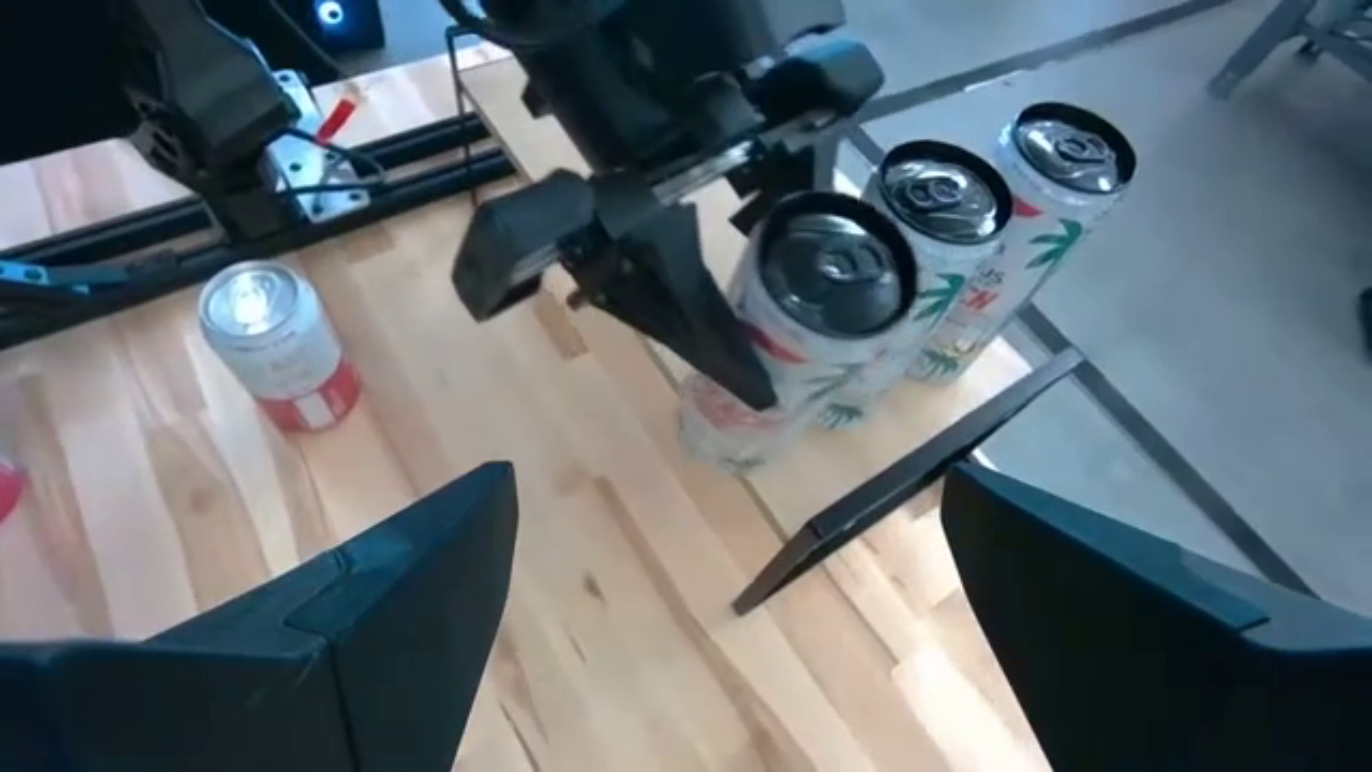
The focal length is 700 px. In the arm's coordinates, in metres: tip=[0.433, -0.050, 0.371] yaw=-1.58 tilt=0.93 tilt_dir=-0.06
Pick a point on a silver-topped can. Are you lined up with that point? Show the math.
Silver-topped can: pixel (1064, 153)
Spot straight below the gripper: (655, 746)
Error right in the image ≈ 0.160 m
Error up in the image ≈ 0.203 m
Image right, in the arm's axes = (cos(yaw), sin(yaw)) = (cos(-1.58), sin(-1.58)) = (-0.009, -1.000)
Image up, in the arm's axes = (-sin(yaw), cos(yaw)) = (1.000, -0.009)
Move = error right × image right + error up × image up = 0.160 × (-0.009, -1.000) + 0.203 × (1.000, -0.009) = (0.202, -0.162) m
Goal = tip + move = (0.433, -0.050) + (0.202, -0.162) = (0.635, -0.212) m
Distance to move = √(0.202² + (-0.162)²) = 0.259 m
Lined up (within 0.02 m)? 0.259 ≥ 0.02, so no
